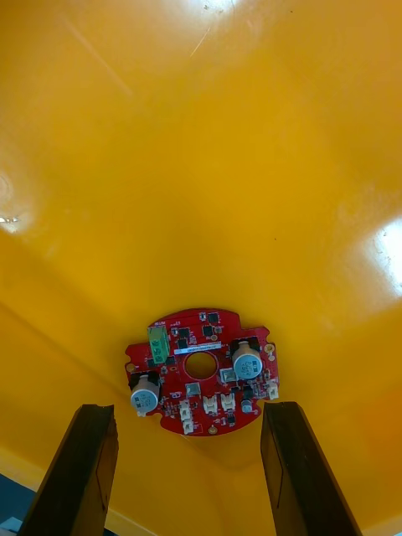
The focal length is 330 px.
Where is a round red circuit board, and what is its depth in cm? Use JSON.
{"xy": [202, 369], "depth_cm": 20.2}
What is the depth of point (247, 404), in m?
0.20
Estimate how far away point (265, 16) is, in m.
0.13
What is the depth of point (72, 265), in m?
0.17
